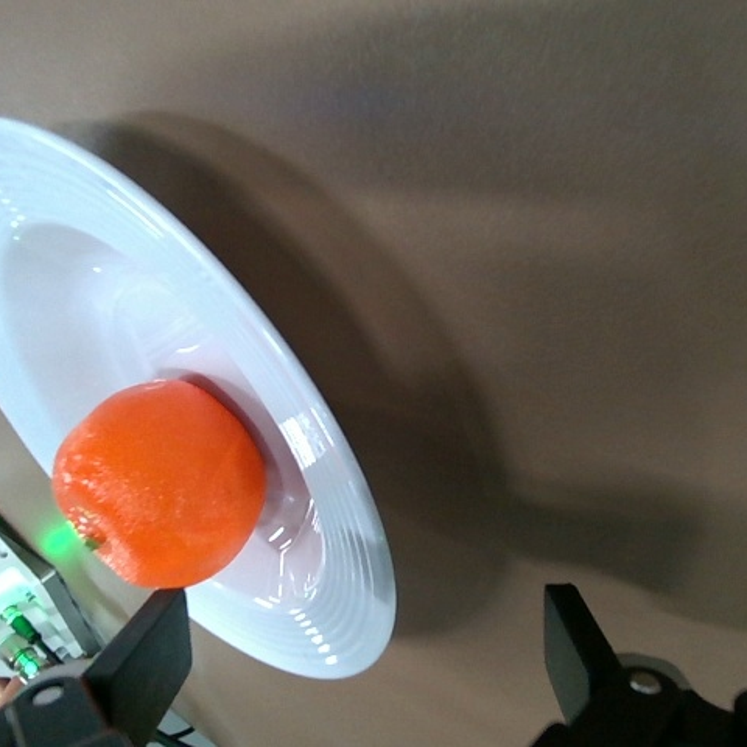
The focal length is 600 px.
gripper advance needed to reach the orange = 0.029 meters.
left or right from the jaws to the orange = Left.
